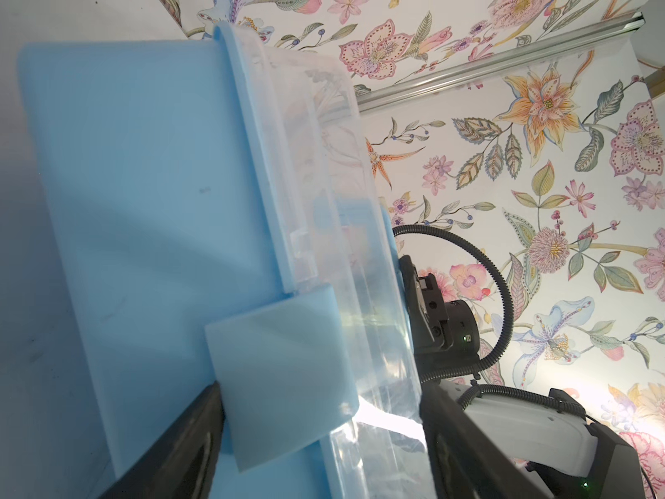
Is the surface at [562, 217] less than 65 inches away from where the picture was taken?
Yep.
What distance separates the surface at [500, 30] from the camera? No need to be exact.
The distance from the camera to the surface at [500, 30] is 61 centimetres.
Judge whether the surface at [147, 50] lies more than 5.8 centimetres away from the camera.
Yep.
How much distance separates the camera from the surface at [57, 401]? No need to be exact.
From where the picture was taken, the surface at [57, 401] is about 13 centimetres away.
